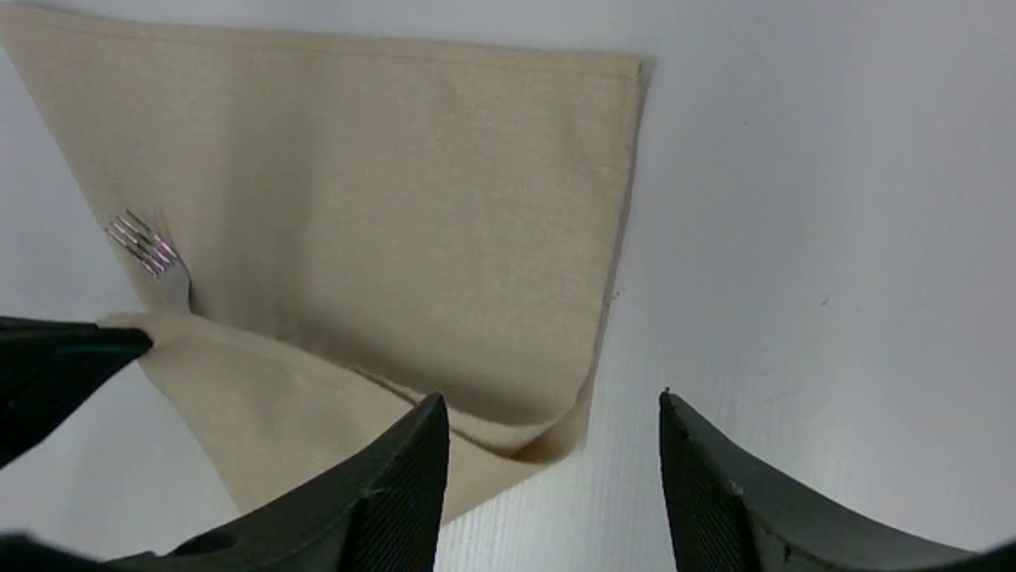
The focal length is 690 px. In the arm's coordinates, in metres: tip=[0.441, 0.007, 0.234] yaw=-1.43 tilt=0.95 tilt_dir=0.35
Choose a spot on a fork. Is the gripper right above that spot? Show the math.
Fork: at (131, 233)
Going straight down, the gripper lands at: (671, 366)
Error right in the image ≈ -0.364 m
Error up in the image ≈ 0.089 m
Image right, in the arm's axes = (cos(yaw), sin(yaw)) = (cos(-1.43), sin(-1.43)) = (0.140, -0.990)
Image up, in the arm's axes = (-sin(yaw), cos(yaw)) = (0.990, 0.140)
Move = error right × image right + error up × image up = -0.364 × (0.140, -0.990) + 0.089 × (0.990, 0.140) = (0.037, 0.373) m
Goal = tip + move = (0.441, 0.007) + (0.037, 0.373) = (0.478, 0.380) m
Distance to move = √(0.037² + 0.373²) = 0.375 m
Lined up (within 0.02 m)? 0.375 ≥ 0.02, so no
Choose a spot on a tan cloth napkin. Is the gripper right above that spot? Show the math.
Tan cloth napkin: at (390, 210)
Going straight down, the gripper lands at: (671, 366)
Error right in the image ≈ -0.167 m
Error up in the image ≈ 0.092 m
Image right, in the arm's axes = (cos(yaw), sin(yaw)) = (cos(-1.43), sin(-1.43)) = (0.140, -0.990)
Image up, in the arm's axes = (-sin(yaw), cos(yaw)) = (0.990, 0.140)
Move = error right × image right + error up × image up = -0.167 × (0.140, -0.990) + 0.092 × (0.990, 0.140) = (0.068, 0.178) m
Goal = tip + move = (0.441, 0.007) + (0.068, 0.178) = (0.509, 0.185) m
Distance to move = √(0.068² + 0.178²) = 0.191 m
Lined up (within 0.02 m)? 0.191 ≥ 0.02, so no
